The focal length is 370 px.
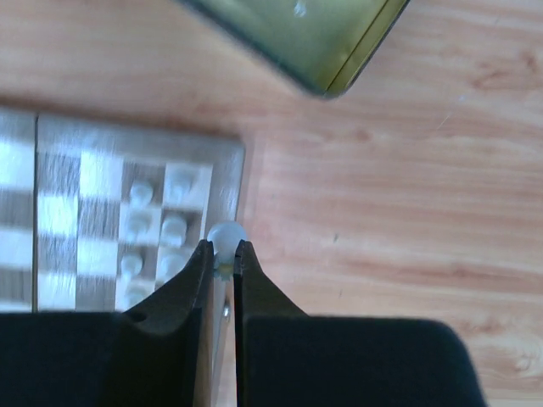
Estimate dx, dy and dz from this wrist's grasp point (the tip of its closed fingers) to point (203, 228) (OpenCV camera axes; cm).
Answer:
(-3.4, 0.0, 12.4)

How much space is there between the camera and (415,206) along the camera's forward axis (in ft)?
1.05

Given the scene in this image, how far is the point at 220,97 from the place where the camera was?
0.893ft

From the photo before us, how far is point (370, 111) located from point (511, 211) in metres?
0.16

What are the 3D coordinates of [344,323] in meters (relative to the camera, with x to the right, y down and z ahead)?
(0.007, 0.011, 0.034)

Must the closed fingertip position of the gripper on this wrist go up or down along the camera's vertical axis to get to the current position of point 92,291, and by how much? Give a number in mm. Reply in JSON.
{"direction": "down", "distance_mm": 49}

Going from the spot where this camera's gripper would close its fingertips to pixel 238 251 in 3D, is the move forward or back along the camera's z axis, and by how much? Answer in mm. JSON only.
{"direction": "back", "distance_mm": 23}

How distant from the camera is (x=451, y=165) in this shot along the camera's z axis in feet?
1.03

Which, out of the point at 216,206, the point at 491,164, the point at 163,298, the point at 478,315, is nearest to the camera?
the point at 163,298

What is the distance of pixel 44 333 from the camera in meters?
0.03

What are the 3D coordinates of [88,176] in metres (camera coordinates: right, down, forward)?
(-0.129, -0.019, 0.247)

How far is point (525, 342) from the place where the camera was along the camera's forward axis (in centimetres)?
37.7

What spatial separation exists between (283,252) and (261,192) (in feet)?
0.19

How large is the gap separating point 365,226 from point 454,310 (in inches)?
5.02

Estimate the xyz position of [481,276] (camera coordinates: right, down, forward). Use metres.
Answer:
(0.192, 0.067, 0.349)

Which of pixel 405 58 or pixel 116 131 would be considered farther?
pixel 405 58

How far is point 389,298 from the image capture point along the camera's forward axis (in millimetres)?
342

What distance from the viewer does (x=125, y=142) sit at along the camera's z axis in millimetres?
245

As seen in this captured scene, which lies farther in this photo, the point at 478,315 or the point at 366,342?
the point at 478,315

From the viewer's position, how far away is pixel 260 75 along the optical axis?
27.2 centimetres

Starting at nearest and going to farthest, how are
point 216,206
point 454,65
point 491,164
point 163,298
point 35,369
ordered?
point 35,369
point 163,298
point 216,206
point 454,65
point 491,164

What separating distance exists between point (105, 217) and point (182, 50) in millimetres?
134

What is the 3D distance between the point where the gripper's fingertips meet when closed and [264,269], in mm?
172

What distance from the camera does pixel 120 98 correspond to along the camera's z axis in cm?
26.1

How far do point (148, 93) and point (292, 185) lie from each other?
0.13 meters

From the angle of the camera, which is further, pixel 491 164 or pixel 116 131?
pixel 491 164
